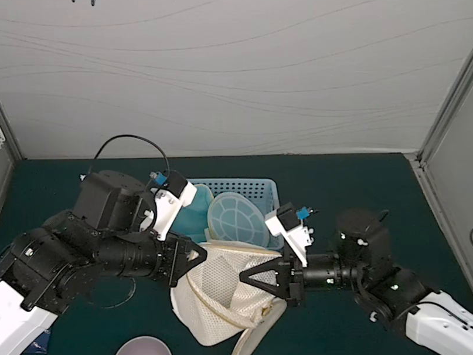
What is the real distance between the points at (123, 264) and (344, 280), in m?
0.329
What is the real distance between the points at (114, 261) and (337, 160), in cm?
89.3
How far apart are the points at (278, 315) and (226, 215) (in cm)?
30.4
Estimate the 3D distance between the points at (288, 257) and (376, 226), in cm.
14.0
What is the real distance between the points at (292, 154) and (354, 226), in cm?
69.7
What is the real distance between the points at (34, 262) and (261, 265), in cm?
36.2
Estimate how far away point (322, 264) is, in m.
0.650
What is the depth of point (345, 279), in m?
0.634
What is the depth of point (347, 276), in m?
0.634
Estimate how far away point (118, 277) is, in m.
0.519
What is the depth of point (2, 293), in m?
0.426
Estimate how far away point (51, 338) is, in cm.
89.2
